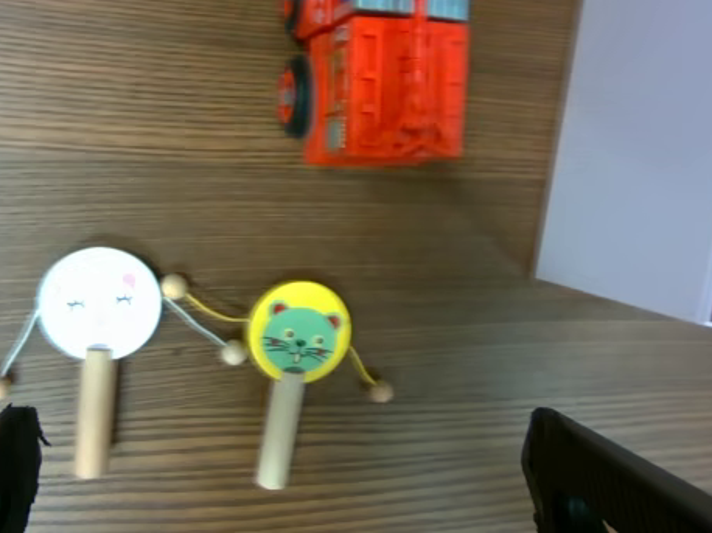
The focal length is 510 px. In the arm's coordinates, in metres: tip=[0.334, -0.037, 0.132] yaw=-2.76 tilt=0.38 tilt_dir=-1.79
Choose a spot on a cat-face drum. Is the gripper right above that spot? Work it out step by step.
Cat-face drum: pixel (300, 331)
Spot straight below the gripper: (215, 281)
Gap right in the picture: about 0.040 m
Gap up in the picture: about -0.025 m
Picture right, in the arm's axes = (cos(yaw), sin(yaw)) = (cos(-2.76), sin(-2.76)) = (-0.928, -0.372)
Picture up, in the arm's axes = (-sin(yaw), cos(yaw)) = (0.372, -0.928)
Move = gap right * picture right + gap up * picture up = 0.040 * (-0.928, -0.372) + (-0.025) * (0.372, -0.928) = (-0.046, 0.008) m
Target = tip + move = (0.334, -0.037) + (-0.046, 0.008) = (0.288, -0.029) m
Distance to move = sqrt((-0.046)^2 + 0.008^2) = 0.047 m
Lined up (within 0.02 m)? 0.047 >= 0.02, so no
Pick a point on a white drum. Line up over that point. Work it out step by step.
White drum: pixel (100, 303)
Spot straight below the gripper: (215, 281)
Gap right in the picture: about -0.050 m
Gap up in the picture: about -0.007 m
Picture right, in the arm's axes = (cos(yaw), sin(yaw)) = (cos(-2.76), sin(-2.76)) = (-0.928, -0.372)
Picture up, in the arm's axes = (-sin(yaw), cos(yaw)) = (0.372, -0.928)
Move = gap right * picture right + gap up * picture up = -0.050 * (-0.928, -0.372) + (-0.007) * (0.372, -0.928) = (0.044, 0.025) m
Target = tip + move = (0.334, -0.037) + (0.044, 0.025) = (0.378, -0.012) m
Distance to move = sqrt(0.044^2 + 0.025^2) = 0.051 m
Lined up to begin with (within 0.02 m)? 0.051 >= 0.02, so no
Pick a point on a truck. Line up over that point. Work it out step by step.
Truck: pixel (386, 67)
Spot straight below the gripper: (215, 281)
Gap right in the picture: about 0.052 m
Gap up in the picture: about 0.085 m
Picture right, in the arm's axes = (cos(yaw), sin(yaw)) = (cos(-2.76), sin(-2.76)) = (-0.928, -0.372)
Picture up, in the arm's axes = (-sin(yaw), cos(yaw)) = (0.372, -0.928)
Move = gap right * picture right + gap up * picture up = 0.052 * (-0.928, -0.372) + 0.085 * (0.372, -0.928) = (-0.017, -0.098) m
Target = tip + move = (0.334, -0.037) + (-0.017, -0.098) = (0.317, -0.135) m
Distance to move = sqrt((-0.017)^2 + (-0.098)^2) = 0.099 m
Lined up to begin with (within 0.02 m)? 0.099 >= 0.02, so no
